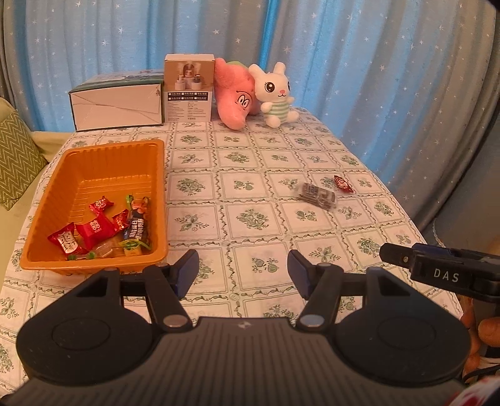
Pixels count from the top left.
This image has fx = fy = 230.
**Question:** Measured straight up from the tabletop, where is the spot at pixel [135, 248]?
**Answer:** Approx. 2.7 cm

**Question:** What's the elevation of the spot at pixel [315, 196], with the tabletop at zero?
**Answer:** Approx. 1.8 cm

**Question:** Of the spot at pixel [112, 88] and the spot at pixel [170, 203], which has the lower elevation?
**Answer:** The spot at pixel [170, 203]

